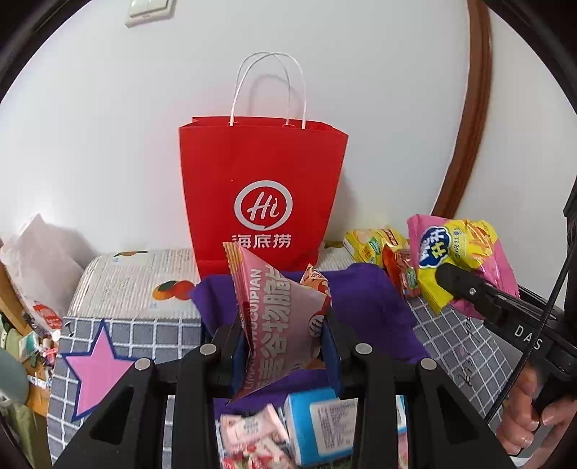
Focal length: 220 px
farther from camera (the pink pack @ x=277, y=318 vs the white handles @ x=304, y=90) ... the white handles
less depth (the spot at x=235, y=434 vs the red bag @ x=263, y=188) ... the spot at x=235, y=434
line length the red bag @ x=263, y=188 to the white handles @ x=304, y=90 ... 210mm
